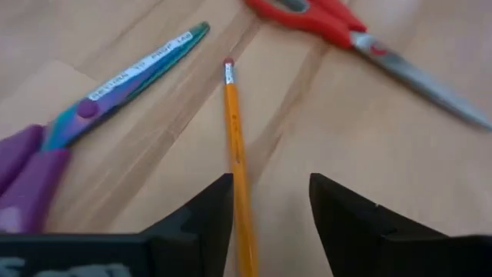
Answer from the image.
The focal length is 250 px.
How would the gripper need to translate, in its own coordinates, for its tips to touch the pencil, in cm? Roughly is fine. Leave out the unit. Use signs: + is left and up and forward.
[+1, -2, +0]
